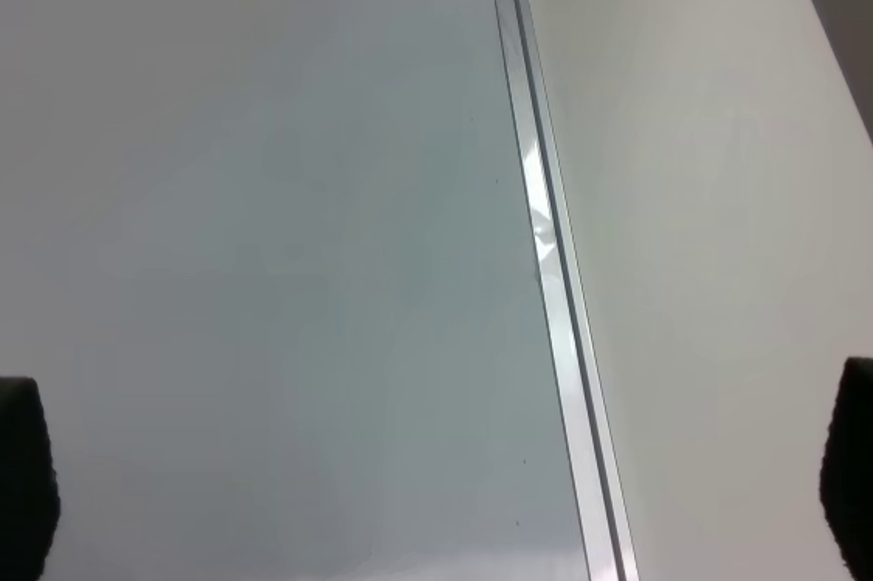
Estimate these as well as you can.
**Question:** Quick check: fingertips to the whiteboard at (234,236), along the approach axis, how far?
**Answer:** Roughly 29.2 cm.

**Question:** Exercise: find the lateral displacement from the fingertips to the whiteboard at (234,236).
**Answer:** Left by 7.8 cm.

